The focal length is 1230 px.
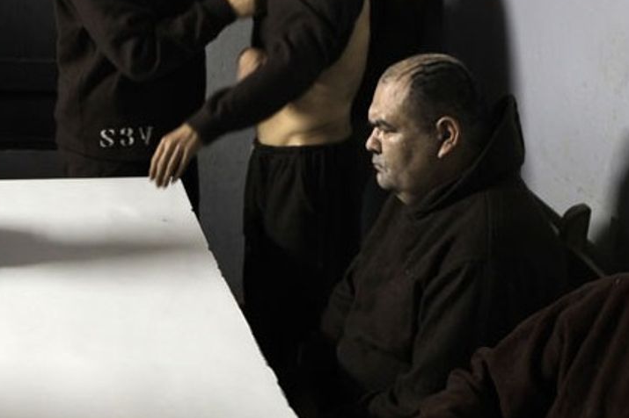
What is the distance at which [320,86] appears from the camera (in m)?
2.25

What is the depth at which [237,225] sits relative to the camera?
3066mm

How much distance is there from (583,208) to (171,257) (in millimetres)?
599

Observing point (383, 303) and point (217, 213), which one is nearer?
point (383, 303)

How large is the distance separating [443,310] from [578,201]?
45cm

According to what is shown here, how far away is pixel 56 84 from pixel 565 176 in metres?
1.56

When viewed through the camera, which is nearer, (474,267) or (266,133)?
(474,267)

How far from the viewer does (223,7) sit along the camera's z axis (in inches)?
85.8

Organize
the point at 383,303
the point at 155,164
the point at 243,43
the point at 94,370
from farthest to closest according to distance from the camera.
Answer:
the point at 243,43
the point at 155,164
the point at 383,303
the point at 94,370

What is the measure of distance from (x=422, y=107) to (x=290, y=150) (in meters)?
0.70

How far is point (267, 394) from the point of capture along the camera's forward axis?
1.34 meters

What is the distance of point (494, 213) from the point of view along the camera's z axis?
1.54 meters

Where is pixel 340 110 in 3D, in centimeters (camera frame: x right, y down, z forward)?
(5, -18, 228)

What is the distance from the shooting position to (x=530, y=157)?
2.09 meters

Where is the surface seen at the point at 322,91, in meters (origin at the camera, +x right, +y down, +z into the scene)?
(0.01, -0.22, 2.26)

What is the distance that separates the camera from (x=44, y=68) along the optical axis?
307 cm

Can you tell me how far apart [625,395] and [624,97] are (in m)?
0.61

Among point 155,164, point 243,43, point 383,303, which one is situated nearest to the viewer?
point 383,303

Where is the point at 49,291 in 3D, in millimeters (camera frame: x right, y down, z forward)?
(-343, 107, 1610)

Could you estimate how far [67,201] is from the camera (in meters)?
1.98

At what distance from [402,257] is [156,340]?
362 mm

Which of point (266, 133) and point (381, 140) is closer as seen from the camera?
point (381, 140)

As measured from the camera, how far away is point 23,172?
3.01 metres
